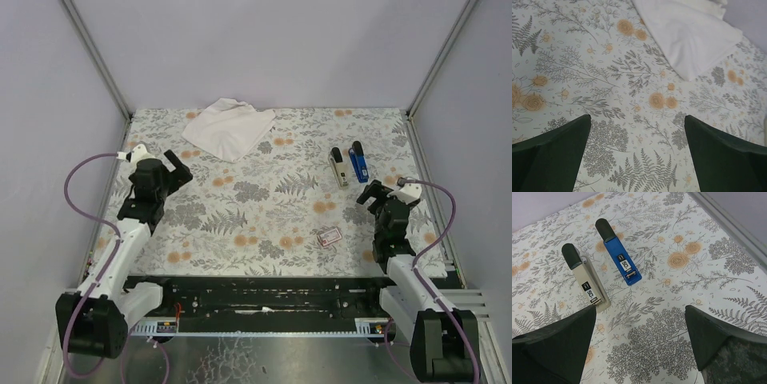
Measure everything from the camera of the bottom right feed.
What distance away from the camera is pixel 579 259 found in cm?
29.4

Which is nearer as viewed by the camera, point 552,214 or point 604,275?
point 604,275

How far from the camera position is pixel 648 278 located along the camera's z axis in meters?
0.30

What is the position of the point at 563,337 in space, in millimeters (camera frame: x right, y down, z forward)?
(-44, 27, 87)

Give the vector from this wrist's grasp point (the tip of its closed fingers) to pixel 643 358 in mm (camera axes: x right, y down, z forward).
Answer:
(4, 86, 89)

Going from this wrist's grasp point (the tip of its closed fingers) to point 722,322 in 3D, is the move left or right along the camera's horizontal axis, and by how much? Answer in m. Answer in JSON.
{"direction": "right", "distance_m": 0.053}

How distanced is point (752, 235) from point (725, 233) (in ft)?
0.16

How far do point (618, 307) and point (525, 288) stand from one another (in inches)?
9.74

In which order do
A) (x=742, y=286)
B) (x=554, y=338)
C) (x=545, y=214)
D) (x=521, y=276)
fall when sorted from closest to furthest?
(x=554, y=338) → (x=742, y=286) → (x=521, y=276) → (x=545, y=214)

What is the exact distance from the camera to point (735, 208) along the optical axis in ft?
1.07

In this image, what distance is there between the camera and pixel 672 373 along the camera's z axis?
0.22 metres

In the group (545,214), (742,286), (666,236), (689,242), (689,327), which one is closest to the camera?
(689,327)

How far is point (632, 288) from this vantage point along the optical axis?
0.30 metres

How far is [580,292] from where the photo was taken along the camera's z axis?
32.4 centimetres

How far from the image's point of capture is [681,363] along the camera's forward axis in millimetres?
224

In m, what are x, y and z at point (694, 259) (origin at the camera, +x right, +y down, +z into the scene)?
(0.103, -0.057, 0.297)

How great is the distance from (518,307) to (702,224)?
0.44 metres

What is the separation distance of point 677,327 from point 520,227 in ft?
1.88

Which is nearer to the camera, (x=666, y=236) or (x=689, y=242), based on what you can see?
(x=689, y=242)

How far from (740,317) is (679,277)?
115mm

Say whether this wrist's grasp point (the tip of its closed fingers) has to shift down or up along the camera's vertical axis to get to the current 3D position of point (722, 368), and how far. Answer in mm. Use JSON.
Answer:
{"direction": "down", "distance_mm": 22}

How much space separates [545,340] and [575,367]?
0.04 m

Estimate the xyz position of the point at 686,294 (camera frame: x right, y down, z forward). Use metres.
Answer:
(0.079, 0.008, 0.269)

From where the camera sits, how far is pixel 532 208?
1.531 feet

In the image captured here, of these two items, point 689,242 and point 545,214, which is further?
point 545,214

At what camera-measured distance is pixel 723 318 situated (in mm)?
238

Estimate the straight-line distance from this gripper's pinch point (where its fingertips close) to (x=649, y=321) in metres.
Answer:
0.12
